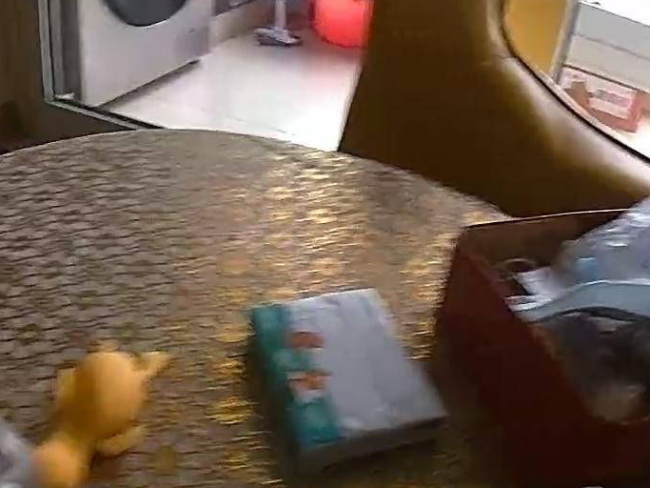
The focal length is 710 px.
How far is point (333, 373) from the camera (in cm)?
40.6
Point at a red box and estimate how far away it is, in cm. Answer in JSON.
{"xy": [553, 400], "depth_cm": 37.8}
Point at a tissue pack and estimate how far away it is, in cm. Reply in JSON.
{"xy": [344, 377], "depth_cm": 40.4}
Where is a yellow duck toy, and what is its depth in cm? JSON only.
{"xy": [97, 409], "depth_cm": 36.0}
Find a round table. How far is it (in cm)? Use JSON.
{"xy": [68, 233], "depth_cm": 51.8}
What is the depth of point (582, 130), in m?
0.83
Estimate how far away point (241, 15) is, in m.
2.33
